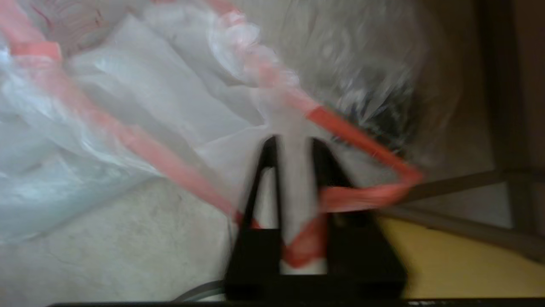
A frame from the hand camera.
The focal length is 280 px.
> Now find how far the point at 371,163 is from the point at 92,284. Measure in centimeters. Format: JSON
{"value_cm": 46.7}
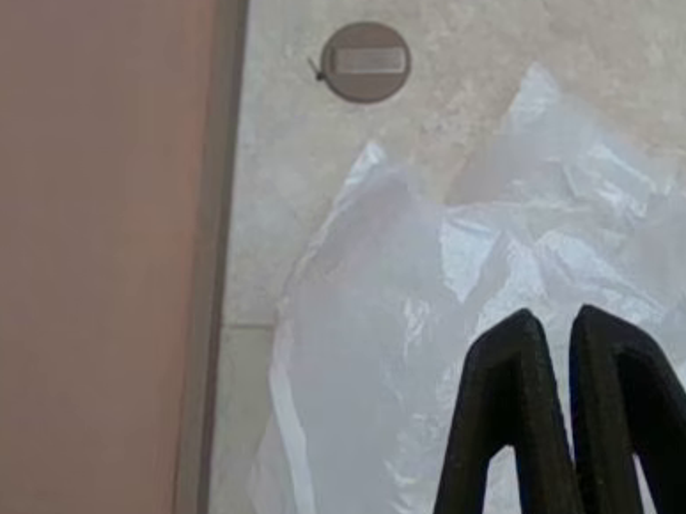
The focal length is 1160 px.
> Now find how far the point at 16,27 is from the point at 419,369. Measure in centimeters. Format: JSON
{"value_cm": 21.4}
